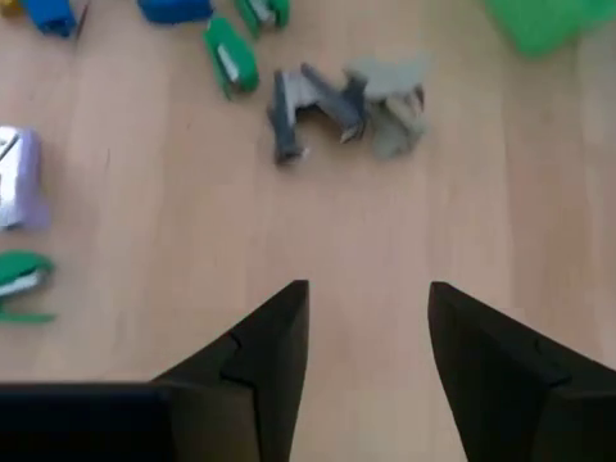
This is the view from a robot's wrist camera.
How far are you from the silvery-grey staple remover at (0,159)? Measure from the fingertips. Answer in cm. No need to be exact. Use a full sentence.
Answer:
Measured at the fingertips, my distance to the silvery-grey staple remover at (0,159) is 19 cm.
